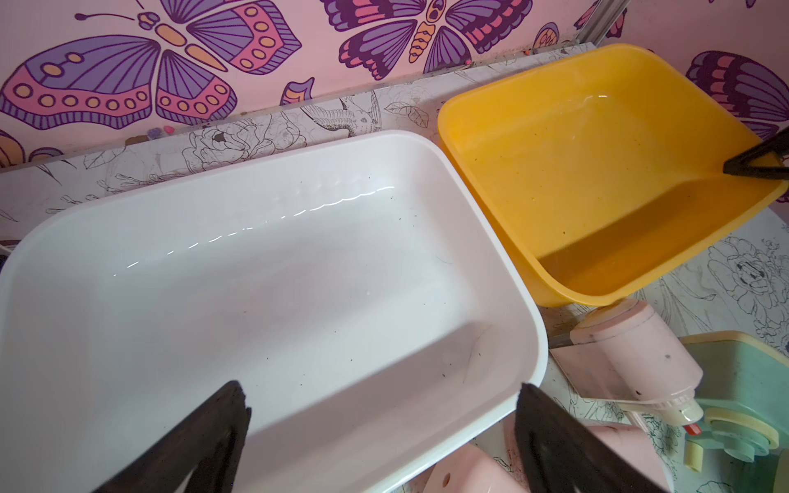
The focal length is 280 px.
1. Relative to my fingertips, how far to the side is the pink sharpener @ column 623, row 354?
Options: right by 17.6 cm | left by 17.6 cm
right by 17.6 cm
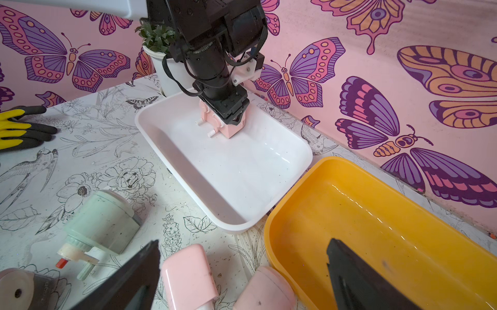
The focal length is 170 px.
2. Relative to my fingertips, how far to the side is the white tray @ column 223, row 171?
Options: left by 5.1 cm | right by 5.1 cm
left by 5.1 cm
